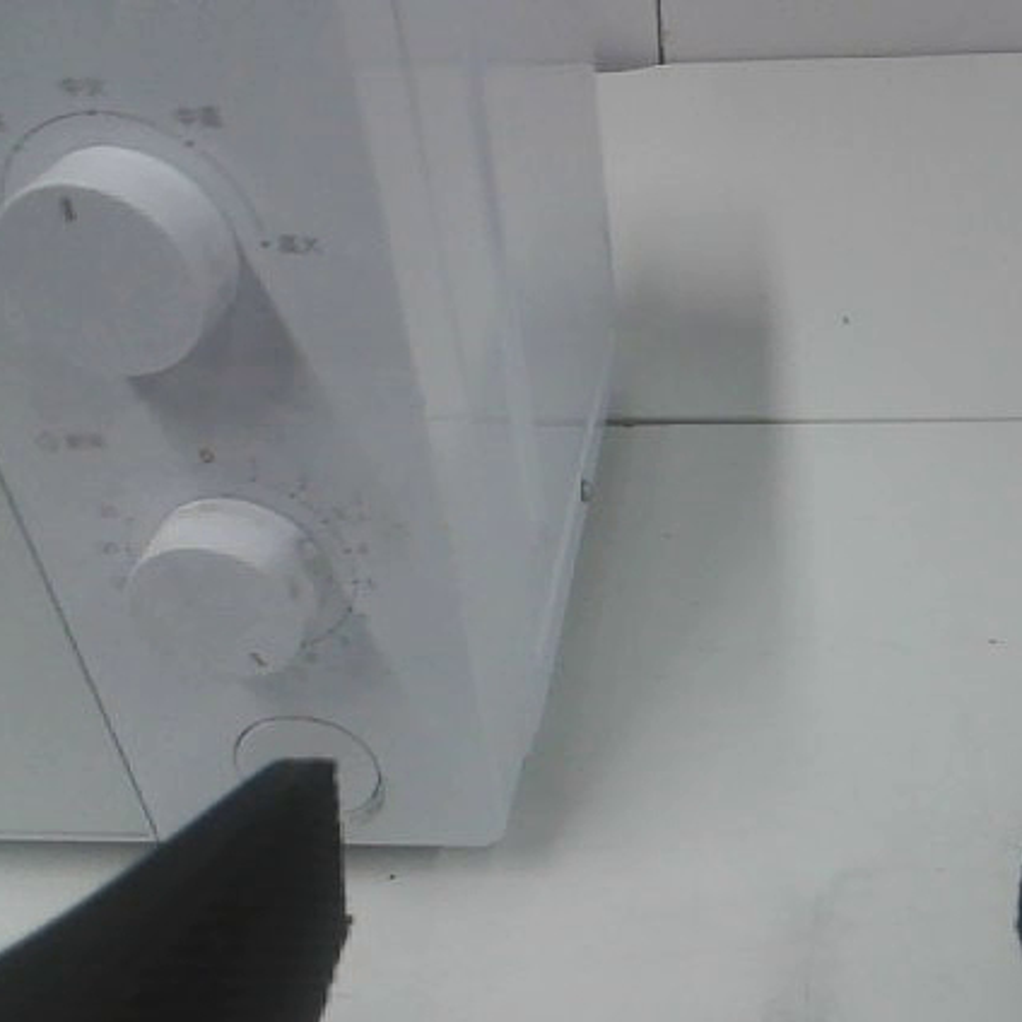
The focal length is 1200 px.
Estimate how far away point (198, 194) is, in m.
0.219
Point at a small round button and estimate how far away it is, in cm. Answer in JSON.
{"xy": [114, 259], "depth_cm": 21.2}
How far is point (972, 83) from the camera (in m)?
0.983
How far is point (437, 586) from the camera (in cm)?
26.9
